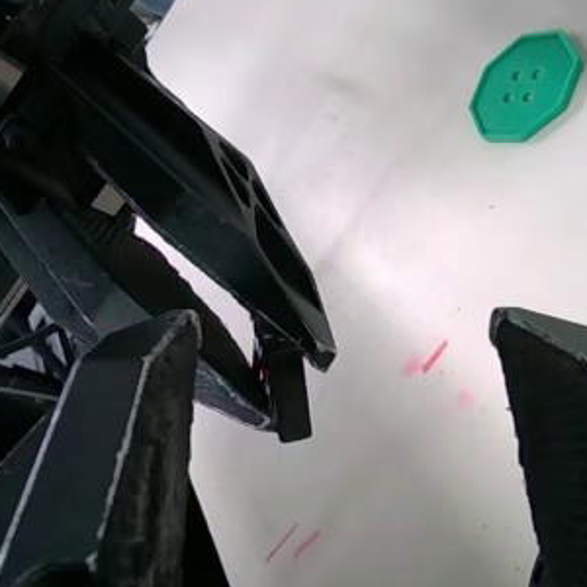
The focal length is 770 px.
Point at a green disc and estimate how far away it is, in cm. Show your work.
Pixel: (529, 85)
Endpoints: (478, 125), (574, 48)
Span in the image = √((574 − 478)² + (125 − 48)²) = 123 px
Physical span ≈ 4.4 cm
Depth = focal length × physical span / span in the image = 770 × 4.4 / 123 = 27.5 cm
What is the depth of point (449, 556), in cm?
24.1
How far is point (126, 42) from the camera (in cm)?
14.0
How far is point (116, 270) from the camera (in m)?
0.119
